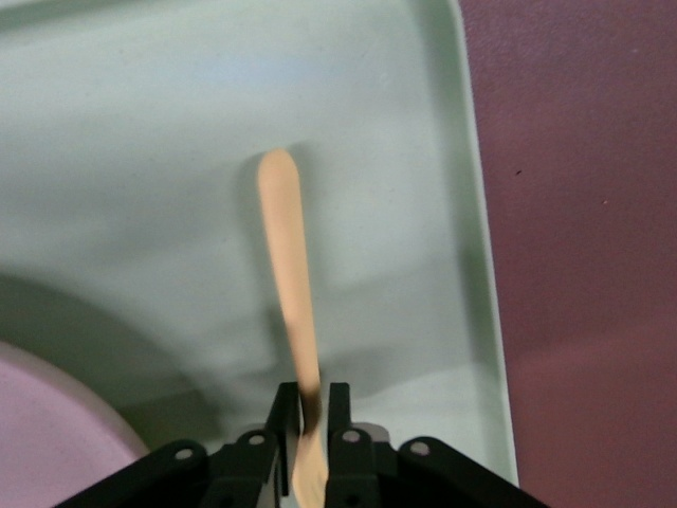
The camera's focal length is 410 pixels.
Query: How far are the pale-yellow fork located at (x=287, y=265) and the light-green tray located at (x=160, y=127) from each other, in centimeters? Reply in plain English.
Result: The vector from the pale-yellow fork located at (x=287, y=265) to the light-green tray located at (x=160, y=127) has a length of 6.1 centimeters.
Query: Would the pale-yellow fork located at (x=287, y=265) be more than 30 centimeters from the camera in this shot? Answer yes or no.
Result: no
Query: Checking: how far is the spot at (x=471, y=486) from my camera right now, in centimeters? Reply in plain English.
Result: The distance between the lens and the spot at (x=471, y=486) is 9.4 centimeters.
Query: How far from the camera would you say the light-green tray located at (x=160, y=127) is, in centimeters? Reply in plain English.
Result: The z-distance from the camera to the light-green tray located at (x=160, y=127) is 13.2 centimeters.
